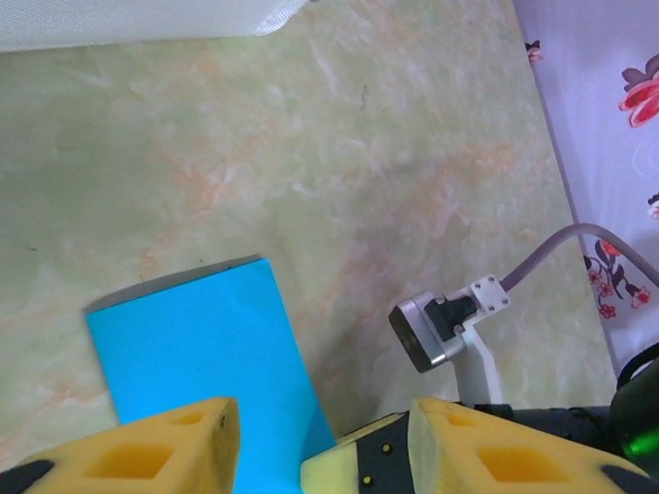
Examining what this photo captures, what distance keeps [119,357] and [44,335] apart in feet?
0.103

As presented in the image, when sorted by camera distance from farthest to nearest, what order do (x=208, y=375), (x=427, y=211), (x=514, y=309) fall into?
(x=514, y=309) > (x=427, y=211) > (x=208, y=375)

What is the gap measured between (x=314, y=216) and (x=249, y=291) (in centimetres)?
7.1

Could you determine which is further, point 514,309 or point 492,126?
point 492,126

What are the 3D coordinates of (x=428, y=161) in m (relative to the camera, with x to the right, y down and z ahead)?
(0.085, -0.074, 0.385)

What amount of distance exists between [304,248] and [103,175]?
0.120 m

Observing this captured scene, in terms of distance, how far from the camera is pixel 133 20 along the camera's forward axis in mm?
200

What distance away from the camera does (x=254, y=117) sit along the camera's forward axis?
0.268 meters

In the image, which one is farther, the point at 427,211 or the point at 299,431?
the point at 427,211

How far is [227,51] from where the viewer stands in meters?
0.263

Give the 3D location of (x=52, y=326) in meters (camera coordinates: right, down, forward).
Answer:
(-0.114, 0.033, 0.177)

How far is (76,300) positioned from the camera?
0.185 meters

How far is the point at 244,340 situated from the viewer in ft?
0.770

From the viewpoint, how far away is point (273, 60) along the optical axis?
286mm

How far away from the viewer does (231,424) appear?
91 mm

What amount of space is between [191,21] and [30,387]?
185 millimetres

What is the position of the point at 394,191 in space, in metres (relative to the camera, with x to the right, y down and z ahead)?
(0.051, -0.043, 0.346)

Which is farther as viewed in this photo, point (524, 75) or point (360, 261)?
point (524, 75)

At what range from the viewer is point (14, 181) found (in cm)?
17.8

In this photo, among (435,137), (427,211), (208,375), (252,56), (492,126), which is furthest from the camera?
(492,126)

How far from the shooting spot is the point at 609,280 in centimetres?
62.1

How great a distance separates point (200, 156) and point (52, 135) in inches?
2.77

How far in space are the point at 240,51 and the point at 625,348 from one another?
0.650 m
